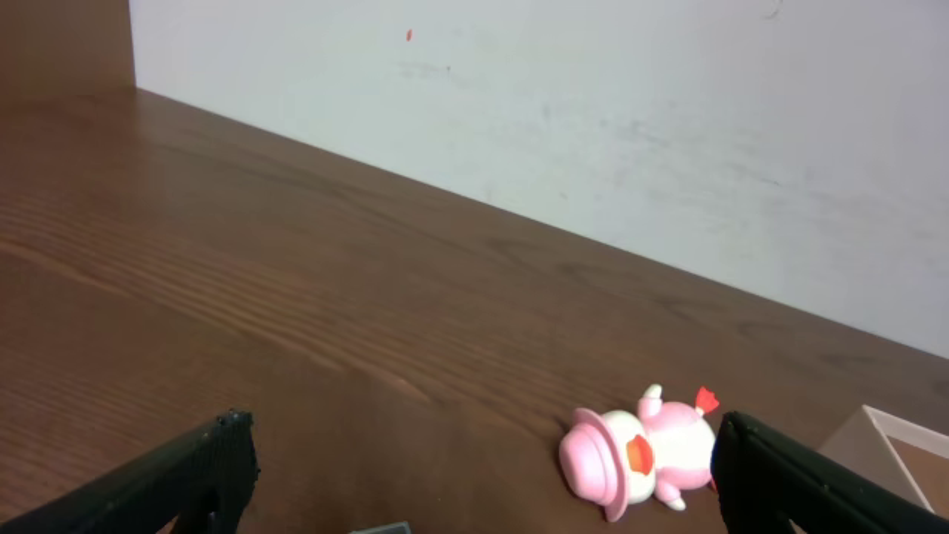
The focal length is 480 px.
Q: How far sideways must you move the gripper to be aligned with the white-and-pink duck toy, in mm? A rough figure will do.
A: 89 right
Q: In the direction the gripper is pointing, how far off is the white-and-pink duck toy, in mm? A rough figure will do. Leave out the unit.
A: 126
